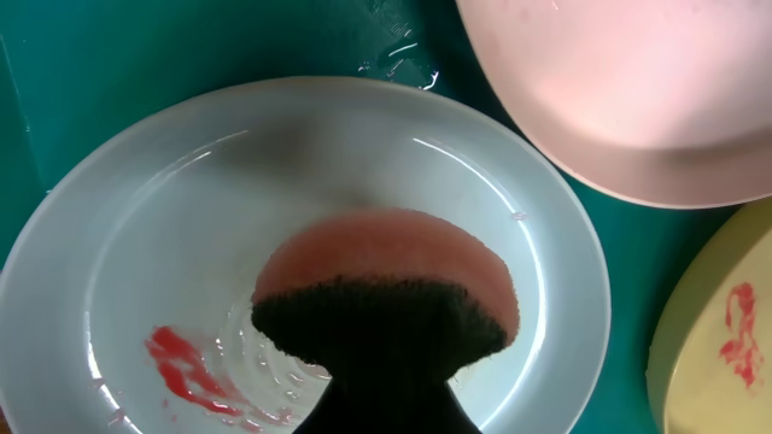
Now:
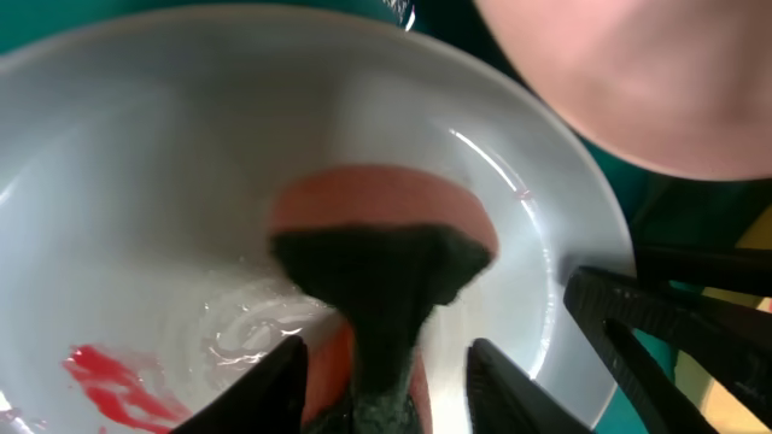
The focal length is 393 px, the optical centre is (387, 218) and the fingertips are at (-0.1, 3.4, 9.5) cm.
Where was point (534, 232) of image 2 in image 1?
[529, 252]
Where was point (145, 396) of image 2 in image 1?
[204, 374]
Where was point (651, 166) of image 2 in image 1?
[620, 196]
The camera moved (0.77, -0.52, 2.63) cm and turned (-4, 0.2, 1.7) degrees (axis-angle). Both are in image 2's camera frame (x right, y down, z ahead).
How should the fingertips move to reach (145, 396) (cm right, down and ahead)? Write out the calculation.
Same point in image 1: (204, 374)
Lens distortion: small
Without the rotation = (204, 374) rotated by (4, -0.2, -1.7) degrees = (211, 348)
Parallax in x = 211 - 145 = 66 px
Pixels from centre = 211 - 387 = -176 px
Depth = (focal length × move right - pixels from centre × move ahead) / parallax = (393 × 0.77 - (-176) × 2.63) / 66 = (302.61 - (-462.88)) / 66 = 765.49 / 66 = 11.6 cm
Right of the camera = (x - centre x) × depth / focal length = (145 - 387) × 11.6 / 393 = -7.1 cm
Down from the camera = (y - centre y) × depth / focal length = (396 - 218) × 11.6 / 393 = 5.3 cm
Offset = (right, down, depth) - fingertips = (-7.1, 5.3, 11.6) - (-0.1, 3.4, 9.5) = (-7.0, 1.9, 2.1) cm
Between the fingers? no
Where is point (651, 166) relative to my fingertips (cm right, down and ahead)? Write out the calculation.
Same point in image 1: (620, 196)
Lens distortion: small
Without the rotation = (620, 196) rotated by (4, -0.2, -1.7) degrees = (619, 161)
Parallax in x = 619 - 651 = -32 px
Pixels from centre = 619 - 387 = 232 px
Depth = (focal length × move right - pixels from centre × move ahead) / parallax = (393 × 0.77 - 232 × 2.63) / (-32) = (302.61 - 610.16) / (-32) = -307.55 / (-32) = 9.6 cm
Right of the camera = (x - centre x) × depth / focal length = (651 - 387) × 9.6 / 393 = 6.4 cm
Down from the camera = (y - centre y) × depth / focal length = (166 - 218) × 9.6 / 393 = -1.3 cm
Offset = (right, down, depth) - fingertips = (6.4, -1.3, 9.6) - (-0.1, 3.4, 9.5) = (6.5, -4.7, 0.1) cm
Between the fingers? no
